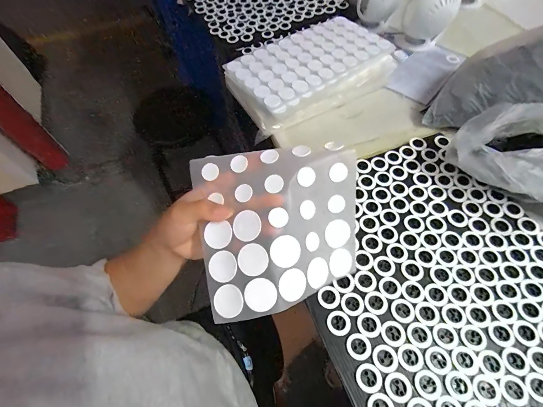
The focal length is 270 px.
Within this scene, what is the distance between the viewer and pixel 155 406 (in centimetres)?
23.7

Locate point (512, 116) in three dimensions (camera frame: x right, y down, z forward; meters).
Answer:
(0.314, -0.113, 0.355)

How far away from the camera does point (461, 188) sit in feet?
1.412

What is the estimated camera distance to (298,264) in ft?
0.813

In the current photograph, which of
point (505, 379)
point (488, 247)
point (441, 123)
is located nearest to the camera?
point (505, 379)

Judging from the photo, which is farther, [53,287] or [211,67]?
[211,67]

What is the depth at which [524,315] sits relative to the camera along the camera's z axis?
33.8cm

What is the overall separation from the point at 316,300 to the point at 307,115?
33.2cm

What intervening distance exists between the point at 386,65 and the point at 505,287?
430mm

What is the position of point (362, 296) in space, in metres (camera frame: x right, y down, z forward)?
(0.118, 0.121, 0.354)

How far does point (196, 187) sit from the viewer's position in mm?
276

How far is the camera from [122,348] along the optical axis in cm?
24.8

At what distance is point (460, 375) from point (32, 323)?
42.4 centimetres

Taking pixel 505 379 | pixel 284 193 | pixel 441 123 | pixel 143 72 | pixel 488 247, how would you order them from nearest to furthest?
pixel 284 193, pixel 505 379, pixel 488 247, pixel 441 123, pixel 143 72

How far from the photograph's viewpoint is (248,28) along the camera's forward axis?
64.7 cm

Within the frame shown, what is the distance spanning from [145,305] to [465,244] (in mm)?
445

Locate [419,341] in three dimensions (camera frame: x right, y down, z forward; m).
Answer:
(0.177, 0.165, 0.327)

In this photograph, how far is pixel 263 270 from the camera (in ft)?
0.788

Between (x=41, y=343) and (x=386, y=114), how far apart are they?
0.572 metres

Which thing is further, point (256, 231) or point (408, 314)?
point (408, 314)

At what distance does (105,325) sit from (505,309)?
46.1cm

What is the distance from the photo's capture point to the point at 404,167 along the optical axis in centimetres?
45.2

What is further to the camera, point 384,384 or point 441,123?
point 441,123
